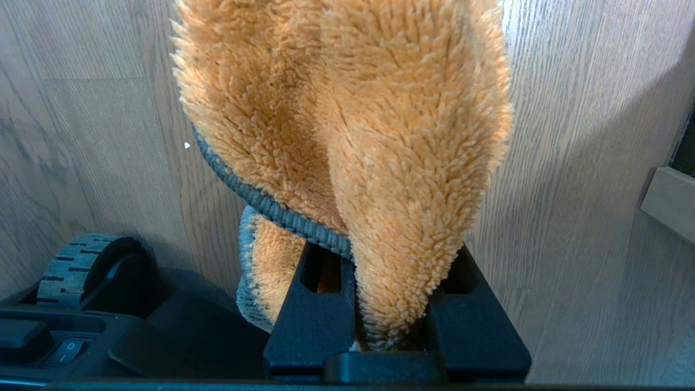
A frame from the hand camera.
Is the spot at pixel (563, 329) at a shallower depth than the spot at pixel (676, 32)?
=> no
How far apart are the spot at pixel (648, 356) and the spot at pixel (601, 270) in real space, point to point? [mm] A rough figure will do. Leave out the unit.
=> 223
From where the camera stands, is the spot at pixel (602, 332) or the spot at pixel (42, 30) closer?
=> spot at pixel (42, 30)
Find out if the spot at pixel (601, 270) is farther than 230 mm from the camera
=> yes
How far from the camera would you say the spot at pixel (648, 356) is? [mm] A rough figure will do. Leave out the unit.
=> 574
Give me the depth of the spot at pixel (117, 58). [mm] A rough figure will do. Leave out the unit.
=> 394
